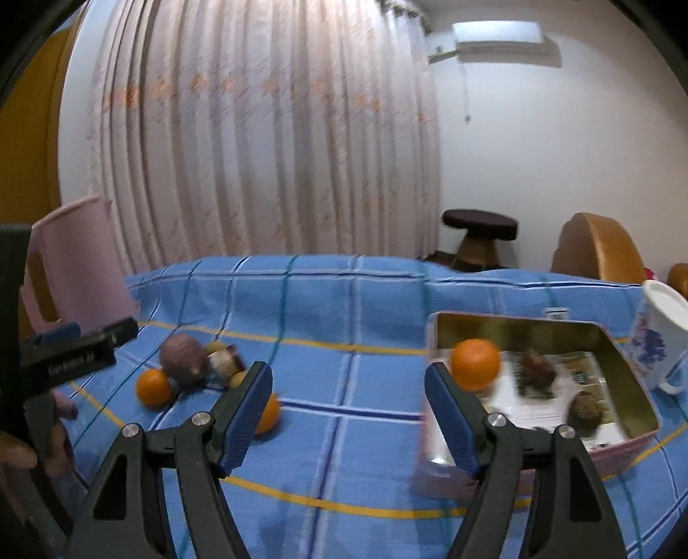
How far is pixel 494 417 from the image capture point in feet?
0.22

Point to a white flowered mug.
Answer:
(660,336)

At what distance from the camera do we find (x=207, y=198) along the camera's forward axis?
0.86m

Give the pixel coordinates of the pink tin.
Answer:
(636, 438)

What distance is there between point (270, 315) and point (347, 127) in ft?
4.44

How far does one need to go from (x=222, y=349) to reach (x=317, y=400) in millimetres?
97

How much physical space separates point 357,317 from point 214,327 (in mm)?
173

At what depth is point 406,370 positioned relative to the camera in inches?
9.09

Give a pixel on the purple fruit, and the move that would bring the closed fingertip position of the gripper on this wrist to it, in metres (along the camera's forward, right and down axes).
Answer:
(184, 357), offset (0.070, -0.145, 0.018)

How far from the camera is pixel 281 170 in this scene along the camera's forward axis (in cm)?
109.7

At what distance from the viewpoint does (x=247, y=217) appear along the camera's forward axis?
1089 millimetres

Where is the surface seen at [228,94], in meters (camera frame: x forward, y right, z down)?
(0.765, -0.481, -0.826)

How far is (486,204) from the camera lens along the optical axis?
6.683 ft

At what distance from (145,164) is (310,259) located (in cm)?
86.6

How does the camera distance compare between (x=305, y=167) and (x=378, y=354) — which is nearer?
(x=378, y=354)

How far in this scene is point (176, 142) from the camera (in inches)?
28.16

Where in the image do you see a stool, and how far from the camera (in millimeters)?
[477, 237], 1735 millimeters

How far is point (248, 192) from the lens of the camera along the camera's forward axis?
1.06 m

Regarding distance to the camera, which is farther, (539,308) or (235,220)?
(235,220)

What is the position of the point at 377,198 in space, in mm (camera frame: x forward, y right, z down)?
(1641, 205, -637)

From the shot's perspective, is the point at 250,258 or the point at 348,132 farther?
the point at 348,132
